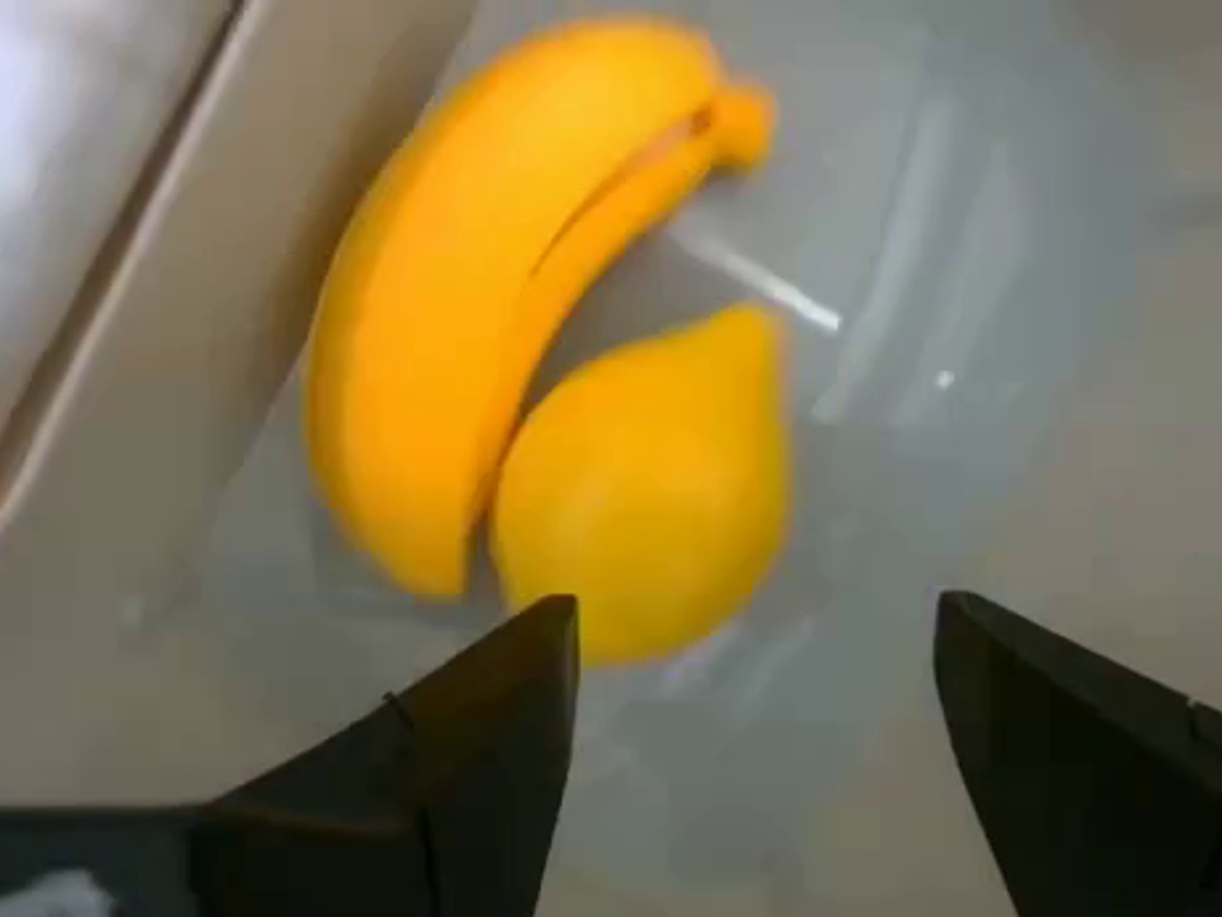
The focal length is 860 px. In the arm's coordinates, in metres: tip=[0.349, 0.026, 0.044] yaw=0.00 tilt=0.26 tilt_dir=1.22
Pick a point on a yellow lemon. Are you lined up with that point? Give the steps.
Yellow lemon: at (648, 494)
Spot straight below the gripper: (738, 602)
Error right in the picture ≈ -0.012 m
Error up in the picture ≈ 0.016 m
Picture right, in the arm's axes = (cos(yaw), sin(yaw)) = (cos(0.00), sin(0.00)) = (1.000, 0.000)
Picture up, in the arm's axes = (-sin(yaw), cos(yaw)) = (0.000, 1.000)
Move = error right × picture right + error up × picture up = -0.012 × (1.000, 0.000) + 0.016 × (0.000, 1.000) = (-0.012, 0.016) m
Target = tip + move = (0.349, 0.026) + (-0.012, 0.016) = (0.337, 0.042) m
Length of the move = √((-0.012)² + 0.016²) = 0.02000 m
Lined up (within 0.02 m)? 0.02000 ≥ 0.02, so no
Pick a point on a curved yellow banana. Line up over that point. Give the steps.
Curved yellow banana: at (483, 292)
Spot straight below the gripper: (738, 602)
Error right in the picture ≈ -0.034 m
Error up in the picture ≈ 0.043 m
Picture right, in the arm's axes = (cos(yaw), sin(yaw)) = (cos(0.00), sin(0.00)) = (1.000, 0.000)
Picture up, in the arm's axes = (-sin(yaw), cos(yaw)) = (0.000, 1.000)
Move = error right × picture right + error up × picture up = -0.034 × (1.000, 0.000) + 0.043 × (0.000, 1.000) = (-0.034, 0.043) m
Target = tip + move = (0.349, 0.026) + (-0.034, 0.043) = (0.315, 0.069) m
Length of the move = √((-0.034)² + 0.043²) = 0.055 m
Lined up already (within 0.02 m)? 0.055 ≥ 0.02, so no
